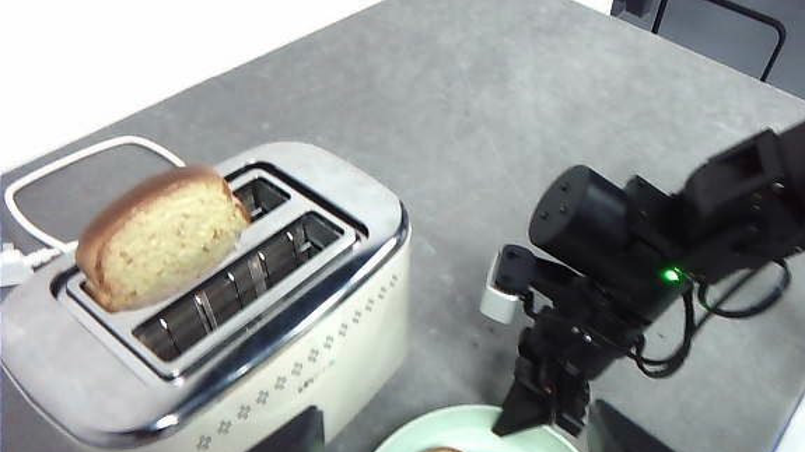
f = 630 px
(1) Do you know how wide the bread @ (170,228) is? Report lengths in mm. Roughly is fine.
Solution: 66
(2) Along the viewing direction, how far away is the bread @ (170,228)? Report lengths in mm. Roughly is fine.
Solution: 400
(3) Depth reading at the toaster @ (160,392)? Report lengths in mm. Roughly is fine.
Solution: 346
